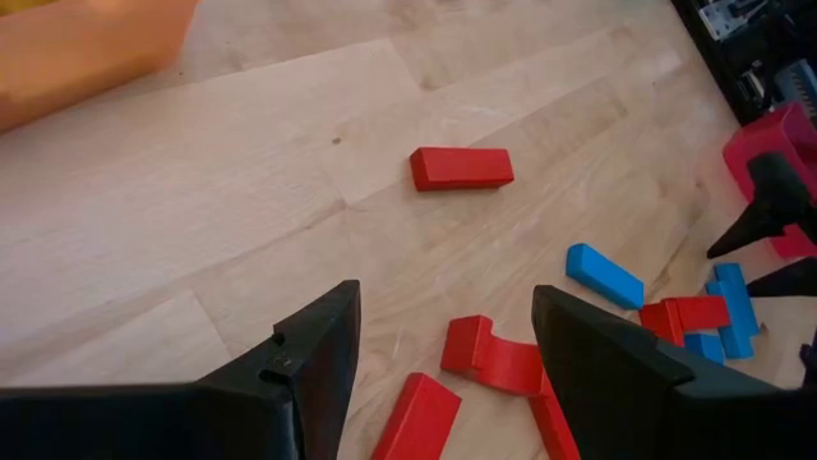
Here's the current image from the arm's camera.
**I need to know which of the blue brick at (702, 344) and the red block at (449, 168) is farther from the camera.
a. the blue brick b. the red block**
a

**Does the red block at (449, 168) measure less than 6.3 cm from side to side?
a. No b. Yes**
b

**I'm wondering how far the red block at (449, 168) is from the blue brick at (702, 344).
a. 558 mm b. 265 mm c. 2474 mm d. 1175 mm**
b

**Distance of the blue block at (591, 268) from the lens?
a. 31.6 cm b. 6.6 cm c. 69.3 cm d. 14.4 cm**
a

